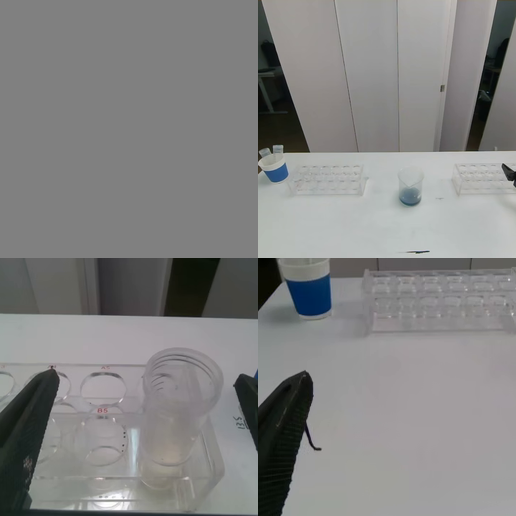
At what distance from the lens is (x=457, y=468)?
0.961 ft

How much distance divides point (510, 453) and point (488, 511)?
0.069m

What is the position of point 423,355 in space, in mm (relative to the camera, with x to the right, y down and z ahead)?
(51, -43, 439)

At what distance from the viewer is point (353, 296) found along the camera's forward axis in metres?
0.602

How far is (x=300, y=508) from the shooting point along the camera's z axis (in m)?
0.272

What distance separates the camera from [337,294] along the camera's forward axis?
0.613 metres

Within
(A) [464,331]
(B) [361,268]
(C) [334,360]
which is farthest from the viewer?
(B) [361,268]

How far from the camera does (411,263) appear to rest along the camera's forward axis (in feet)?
4.439

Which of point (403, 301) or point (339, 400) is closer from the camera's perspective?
point (339, 400)

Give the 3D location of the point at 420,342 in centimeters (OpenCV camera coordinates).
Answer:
(4.9, -6.4, 46.5)

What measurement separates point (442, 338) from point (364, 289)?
0.134m

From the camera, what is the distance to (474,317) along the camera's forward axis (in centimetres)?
47.2

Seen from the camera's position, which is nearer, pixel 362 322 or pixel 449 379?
pixel 449 379

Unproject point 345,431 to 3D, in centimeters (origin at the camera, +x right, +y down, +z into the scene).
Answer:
(-4.3, 4.7, 33.7)

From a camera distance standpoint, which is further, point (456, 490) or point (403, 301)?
point (403, 301)

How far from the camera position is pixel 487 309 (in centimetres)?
46.3

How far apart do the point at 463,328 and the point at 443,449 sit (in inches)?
9.30

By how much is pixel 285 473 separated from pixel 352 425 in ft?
0.818

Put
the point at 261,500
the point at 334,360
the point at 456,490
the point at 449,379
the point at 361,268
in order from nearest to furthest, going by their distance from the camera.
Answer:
the point at 261,500 < the point at 456,490 < the point at 449,379 < the point at 334,360 < the point at 361,268

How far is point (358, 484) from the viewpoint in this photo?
11.25 inches

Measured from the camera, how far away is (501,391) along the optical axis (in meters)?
0.372

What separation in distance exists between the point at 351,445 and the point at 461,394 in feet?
0.469

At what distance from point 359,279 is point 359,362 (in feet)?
1.008
